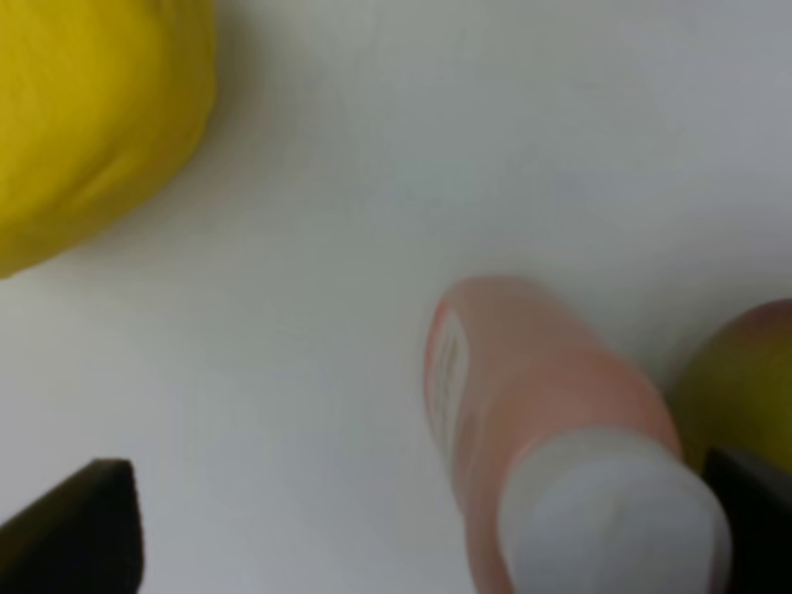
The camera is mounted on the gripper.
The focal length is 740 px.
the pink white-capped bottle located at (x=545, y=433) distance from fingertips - 0.9in
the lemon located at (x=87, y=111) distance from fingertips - 3.4in
